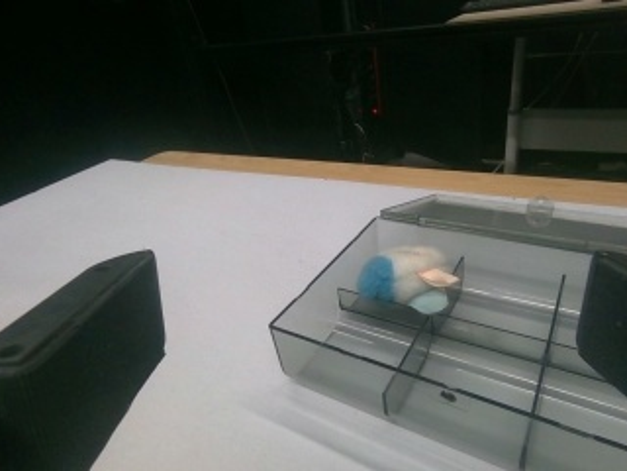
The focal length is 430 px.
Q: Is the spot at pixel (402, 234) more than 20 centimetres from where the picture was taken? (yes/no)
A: yes
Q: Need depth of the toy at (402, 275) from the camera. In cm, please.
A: Roughly 23.4 centimetres from the viewpoint.
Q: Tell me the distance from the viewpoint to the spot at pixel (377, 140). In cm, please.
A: 216.6 centimetres, roughly.
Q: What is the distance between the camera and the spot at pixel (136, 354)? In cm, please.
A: I'd estimate 7.9 centimetres.
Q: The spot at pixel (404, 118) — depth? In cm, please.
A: The camera is 214.5 centimetres from the spot at pixel (404, 118).
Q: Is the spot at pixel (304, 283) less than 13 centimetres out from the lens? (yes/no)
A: no
